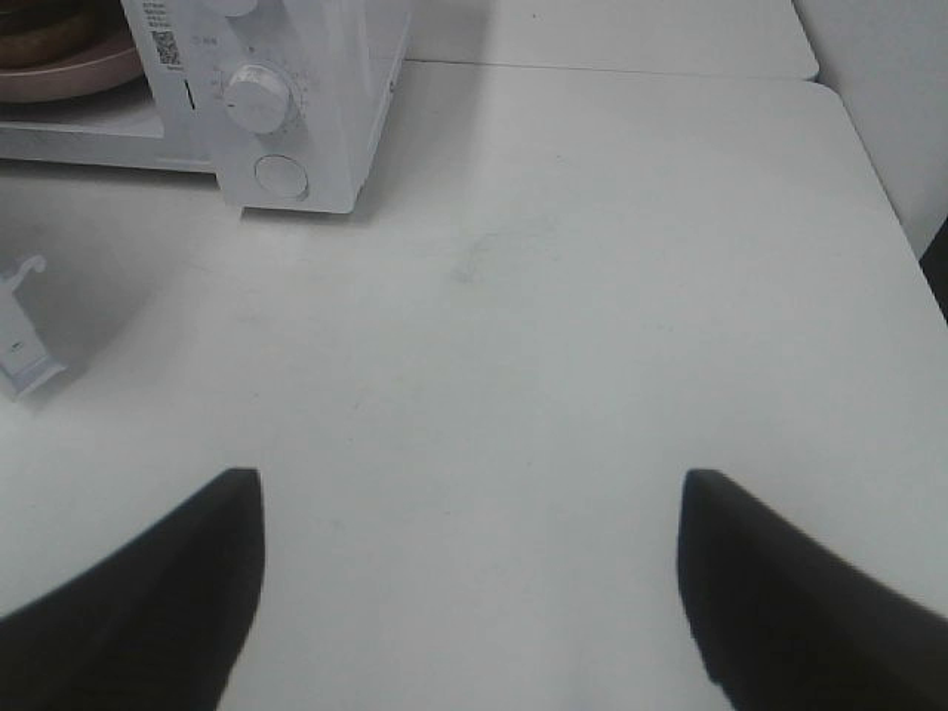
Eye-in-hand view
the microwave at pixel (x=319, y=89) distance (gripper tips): 38.8 centimeters
